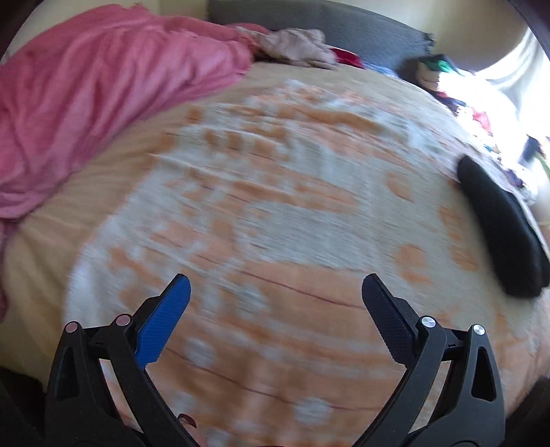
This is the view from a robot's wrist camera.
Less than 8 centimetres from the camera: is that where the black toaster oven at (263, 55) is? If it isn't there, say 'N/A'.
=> N/A
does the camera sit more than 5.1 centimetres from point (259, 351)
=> yes
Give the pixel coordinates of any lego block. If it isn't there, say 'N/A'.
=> N/A
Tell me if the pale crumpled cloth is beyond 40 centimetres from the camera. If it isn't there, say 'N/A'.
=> yes
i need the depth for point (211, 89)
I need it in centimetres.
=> 44.7
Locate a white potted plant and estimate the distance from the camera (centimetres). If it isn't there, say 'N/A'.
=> N/A
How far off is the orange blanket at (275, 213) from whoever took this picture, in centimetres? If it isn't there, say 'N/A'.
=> 19.7
